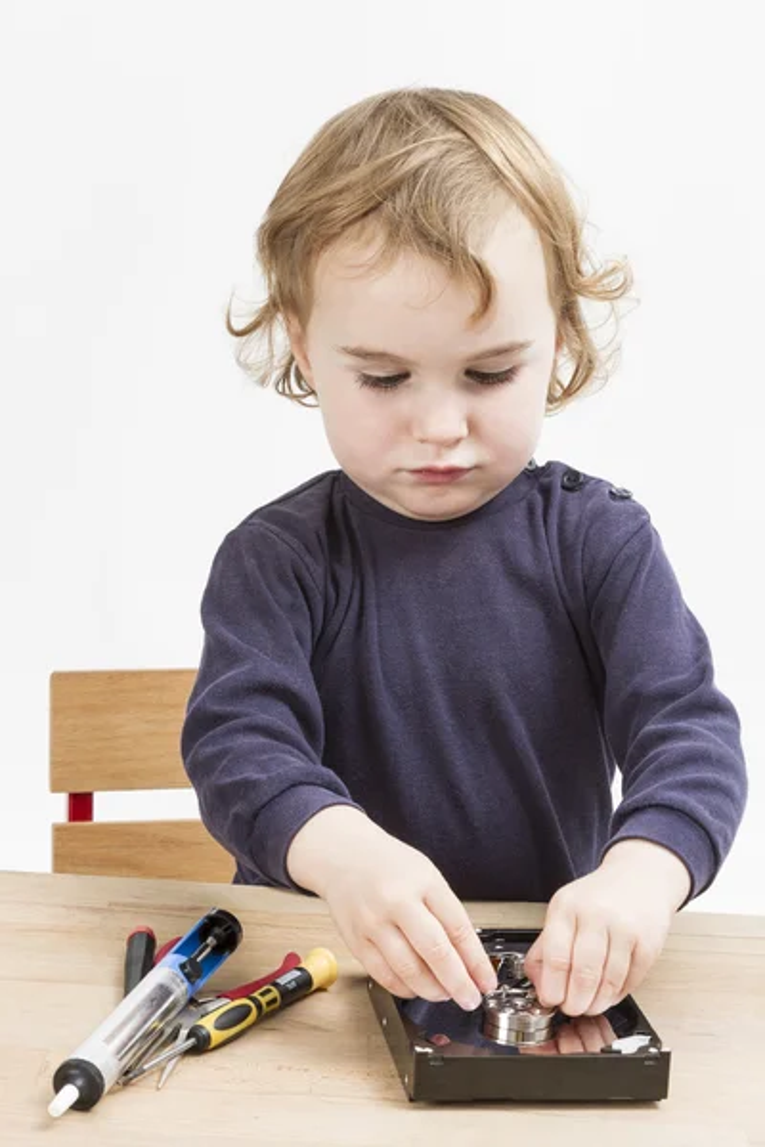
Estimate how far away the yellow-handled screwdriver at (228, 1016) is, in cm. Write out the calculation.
Edges: (120, 1081), (334, 956)
True span parallel to the image plane ~ 10.5 cm
Span in pixels = sqrt((334 - 120)**2 + (1081 - 956)**2) = 248 px
Focal length ~ 3030 px
Distance = focal length * true span / span in pixels = 3030 * 10.5 / 248 = 128.3 cm
